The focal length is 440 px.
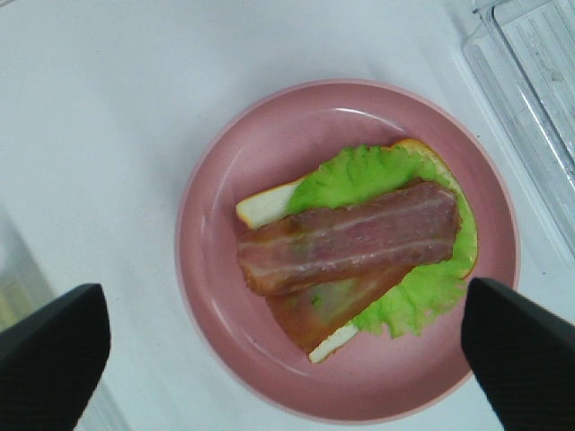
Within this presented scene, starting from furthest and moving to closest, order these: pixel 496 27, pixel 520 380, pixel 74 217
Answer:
pixel 74 217
pixel 496 27
pixel 520 380

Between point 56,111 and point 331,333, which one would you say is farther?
point 56,111

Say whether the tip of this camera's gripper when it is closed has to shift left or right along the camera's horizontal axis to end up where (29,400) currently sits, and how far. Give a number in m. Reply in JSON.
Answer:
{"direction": "left", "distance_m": 0.049}

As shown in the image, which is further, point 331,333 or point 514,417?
point 331,333

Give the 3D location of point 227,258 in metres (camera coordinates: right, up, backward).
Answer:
(-0.037, -0.040, -0.286)

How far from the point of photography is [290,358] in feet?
0.931

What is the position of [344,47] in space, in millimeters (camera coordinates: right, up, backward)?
(40, 102, -304)

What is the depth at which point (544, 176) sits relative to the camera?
306mm

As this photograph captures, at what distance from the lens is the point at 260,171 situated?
0.291 m

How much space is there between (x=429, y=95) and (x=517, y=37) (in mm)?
74

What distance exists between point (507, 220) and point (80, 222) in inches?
10.61

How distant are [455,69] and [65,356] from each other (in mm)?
293

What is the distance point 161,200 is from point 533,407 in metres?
0.244

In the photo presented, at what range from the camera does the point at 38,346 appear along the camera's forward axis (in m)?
0.088

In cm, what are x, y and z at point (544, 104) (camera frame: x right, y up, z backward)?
(17.9, 6.3, -30.9)

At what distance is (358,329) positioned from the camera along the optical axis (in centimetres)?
26.9

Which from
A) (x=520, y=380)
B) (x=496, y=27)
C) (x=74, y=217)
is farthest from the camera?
(x=74, y=217)

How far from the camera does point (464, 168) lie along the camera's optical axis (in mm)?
284

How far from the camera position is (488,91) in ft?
1.010

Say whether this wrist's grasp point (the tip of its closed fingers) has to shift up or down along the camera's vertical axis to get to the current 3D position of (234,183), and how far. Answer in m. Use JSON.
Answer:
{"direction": "up", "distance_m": 0.040}

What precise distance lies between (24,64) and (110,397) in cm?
22.2

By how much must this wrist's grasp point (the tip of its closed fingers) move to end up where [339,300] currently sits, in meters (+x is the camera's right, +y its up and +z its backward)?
(0.032, -0.030, -0.143)

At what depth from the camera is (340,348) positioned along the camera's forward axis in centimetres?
28.3

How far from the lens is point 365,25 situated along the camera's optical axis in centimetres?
30.5

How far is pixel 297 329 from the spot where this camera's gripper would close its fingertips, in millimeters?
151

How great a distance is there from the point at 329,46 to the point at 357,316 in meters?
0.179

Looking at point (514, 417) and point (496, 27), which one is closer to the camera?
point (514, 417)
